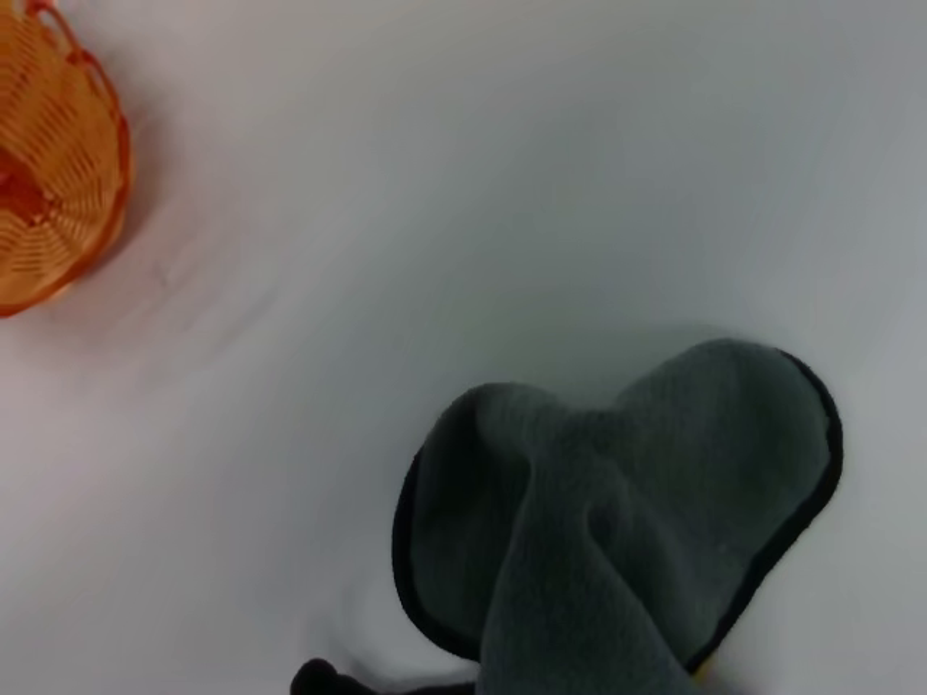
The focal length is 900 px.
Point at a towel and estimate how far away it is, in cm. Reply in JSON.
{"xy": [607, 536], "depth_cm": 24.5}
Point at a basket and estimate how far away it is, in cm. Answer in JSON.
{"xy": [51, 161], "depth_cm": 34.8}
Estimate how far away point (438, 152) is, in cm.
35.4
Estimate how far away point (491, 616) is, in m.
0.25
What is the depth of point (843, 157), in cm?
34.9
